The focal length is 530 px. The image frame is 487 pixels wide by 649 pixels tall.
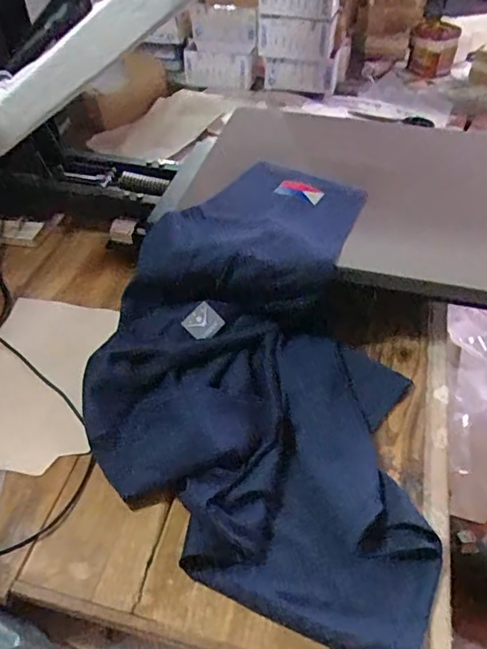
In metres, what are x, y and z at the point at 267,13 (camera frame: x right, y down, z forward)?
(0.050, -0.635, 1.096)

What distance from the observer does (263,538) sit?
51.8cm

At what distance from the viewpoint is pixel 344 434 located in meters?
0.611

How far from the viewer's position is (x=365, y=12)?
4.353ft

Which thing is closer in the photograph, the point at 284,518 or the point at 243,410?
the point at 284,518

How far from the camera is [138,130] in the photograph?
1.118 m

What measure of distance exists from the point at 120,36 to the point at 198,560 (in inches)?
19.56

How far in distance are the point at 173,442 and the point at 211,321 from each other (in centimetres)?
17.5

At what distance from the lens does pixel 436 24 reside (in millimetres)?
1242

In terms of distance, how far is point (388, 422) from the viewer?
639 millimetres

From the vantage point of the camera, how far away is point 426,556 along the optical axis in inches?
20.56

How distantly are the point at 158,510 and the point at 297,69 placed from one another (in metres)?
0.993

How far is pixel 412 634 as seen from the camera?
1.576ft

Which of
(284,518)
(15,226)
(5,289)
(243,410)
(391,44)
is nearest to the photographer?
(284,518)

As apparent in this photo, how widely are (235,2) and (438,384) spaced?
0.958 meters

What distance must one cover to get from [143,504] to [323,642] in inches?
8.61

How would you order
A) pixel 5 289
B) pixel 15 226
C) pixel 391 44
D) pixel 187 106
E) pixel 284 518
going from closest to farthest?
pixel 284 518
pixel 5 289
pixel 15 226
pixel 187 106
pixel 391 44

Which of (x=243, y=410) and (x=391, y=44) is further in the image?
(x=391, y=44)

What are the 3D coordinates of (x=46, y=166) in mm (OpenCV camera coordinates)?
(-324, -260, 876)

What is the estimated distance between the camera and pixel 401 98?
1210 millimetres

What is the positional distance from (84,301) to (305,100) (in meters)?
0.700

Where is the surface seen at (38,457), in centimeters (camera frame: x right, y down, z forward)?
(-23.2, 15.1, 59.7)

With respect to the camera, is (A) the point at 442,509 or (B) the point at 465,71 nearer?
(A) the point at 442,509
